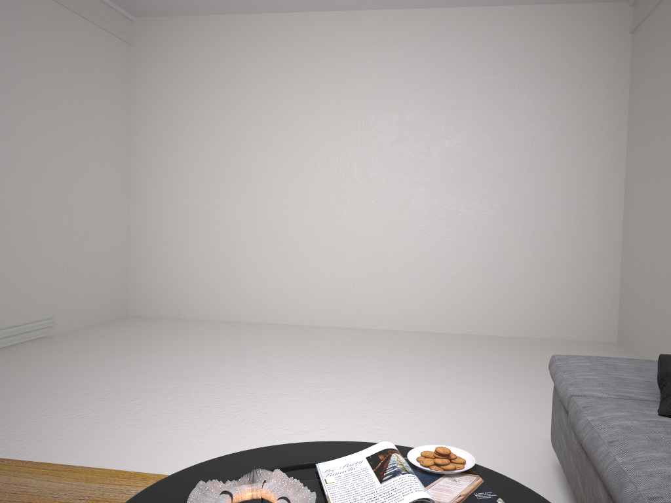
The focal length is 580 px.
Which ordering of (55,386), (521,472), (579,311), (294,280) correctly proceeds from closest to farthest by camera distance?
(521,472) → (55,386) → (579,311) → (294,280)

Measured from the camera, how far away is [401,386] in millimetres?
3818

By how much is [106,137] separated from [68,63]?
822 millimetres

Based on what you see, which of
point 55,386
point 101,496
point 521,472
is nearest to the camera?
point 101,496

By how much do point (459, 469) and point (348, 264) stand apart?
4.59 meters

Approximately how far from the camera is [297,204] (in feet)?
19.7

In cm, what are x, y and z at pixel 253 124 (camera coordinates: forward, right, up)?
(606, -109, 134)

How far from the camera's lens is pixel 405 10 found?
5.77 meters

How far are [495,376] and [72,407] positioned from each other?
8.91 ft

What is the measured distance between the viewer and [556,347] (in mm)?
5246

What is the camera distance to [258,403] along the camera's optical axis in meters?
3.37

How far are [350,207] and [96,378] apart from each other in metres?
2.97

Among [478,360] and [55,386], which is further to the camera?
[478,360]

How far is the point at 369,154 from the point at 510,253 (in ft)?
5.60

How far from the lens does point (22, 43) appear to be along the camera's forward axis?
4.68 meters

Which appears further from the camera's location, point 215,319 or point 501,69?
point 215,319

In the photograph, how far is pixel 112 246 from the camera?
19.7 ft

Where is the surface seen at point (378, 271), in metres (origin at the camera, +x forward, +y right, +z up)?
(5.91, 0.20, -0.20)

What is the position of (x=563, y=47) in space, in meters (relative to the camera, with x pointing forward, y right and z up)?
(5.54, 1.96, 1.95)

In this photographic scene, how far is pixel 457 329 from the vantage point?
19.0 ft

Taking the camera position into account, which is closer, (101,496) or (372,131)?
(101,496)

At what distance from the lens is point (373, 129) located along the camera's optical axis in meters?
5.86

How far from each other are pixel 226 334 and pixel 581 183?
367 cm
